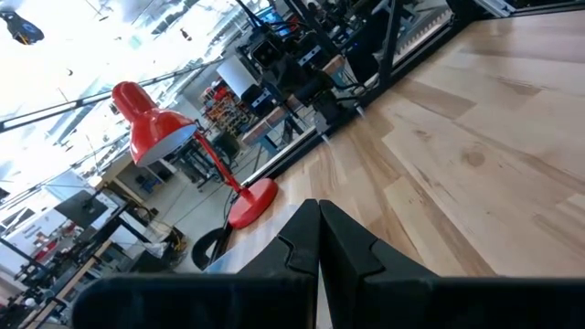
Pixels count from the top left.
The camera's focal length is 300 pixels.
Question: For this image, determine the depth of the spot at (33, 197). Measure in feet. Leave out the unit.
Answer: 12.9

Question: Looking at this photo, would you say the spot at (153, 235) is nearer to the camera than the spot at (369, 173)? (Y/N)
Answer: N.

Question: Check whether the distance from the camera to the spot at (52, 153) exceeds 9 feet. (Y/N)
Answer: Y.

